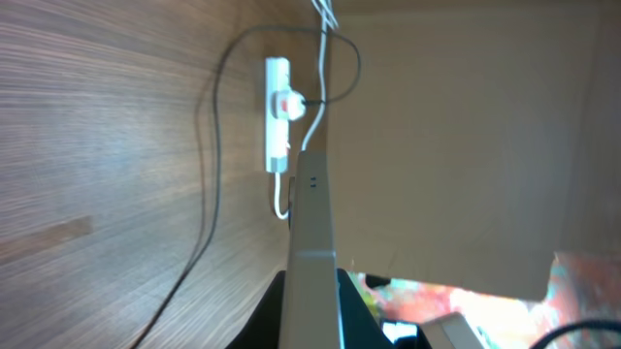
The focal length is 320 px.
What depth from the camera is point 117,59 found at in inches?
10.80

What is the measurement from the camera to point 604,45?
724 millimetres

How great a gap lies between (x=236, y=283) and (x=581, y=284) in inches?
101.88

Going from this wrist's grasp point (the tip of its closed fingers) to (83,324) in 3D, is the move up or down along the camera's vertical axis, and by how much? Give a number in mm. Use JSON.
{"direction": "down", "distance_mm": 95}

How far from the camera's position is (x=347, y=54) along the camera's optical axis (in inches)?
35.07

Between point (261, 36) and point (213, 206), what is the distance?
29.0 cm

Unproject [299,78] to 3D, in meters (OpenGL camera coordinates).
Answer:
(-0.027, 0.216, -0.699)

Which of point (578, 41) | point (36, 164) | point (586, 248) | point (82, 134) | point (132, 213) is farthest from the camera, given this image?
point (586, 248)

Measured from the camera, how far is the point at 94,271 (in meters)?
0.272

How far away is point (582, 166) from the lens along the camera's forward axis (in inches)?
30.80

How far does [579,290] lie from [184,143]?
2769 mm

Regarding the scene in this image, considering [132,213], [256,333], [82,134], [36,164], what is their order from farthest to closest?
[132,213] → [82,134] → [36,164] → [256,333]

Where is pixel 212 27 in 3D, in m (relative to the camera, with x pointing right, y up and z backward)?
(-0.124, 0.186, -0.394)

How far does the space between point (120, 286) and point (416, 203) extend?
2.581 feet

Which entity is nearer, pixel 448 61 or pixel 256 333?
pixel 256 333

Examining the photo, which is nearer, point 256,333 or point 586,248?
point 256,333

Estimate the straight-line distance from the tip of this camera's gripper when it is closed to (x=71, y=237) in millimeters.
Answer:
247

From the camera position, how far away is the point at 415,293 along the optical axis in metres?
2.482

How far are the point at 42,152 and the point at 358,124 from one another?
783 mm

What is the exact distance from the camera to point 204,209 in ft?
1.362

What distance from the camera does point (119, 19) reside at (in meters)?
0.272

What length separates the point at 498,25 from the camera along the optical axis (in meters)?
0.773

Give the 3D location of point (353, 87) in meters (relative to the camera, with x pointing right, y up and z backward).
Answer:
(0.122, 0.252, -0.904)

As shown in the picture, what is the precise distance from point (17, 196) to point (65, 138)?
0.051 metres

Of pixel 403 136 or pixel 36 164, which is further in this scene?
pixel 403 136

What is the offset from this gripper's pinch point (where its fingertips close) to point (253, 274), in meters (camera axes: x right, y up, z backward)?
(-0.105, -0.149, -0.481)

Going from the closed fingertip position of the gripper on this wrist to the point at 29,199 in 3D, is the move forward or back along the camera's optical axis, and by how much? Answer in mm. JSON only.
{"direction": "forward", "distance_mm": 125}
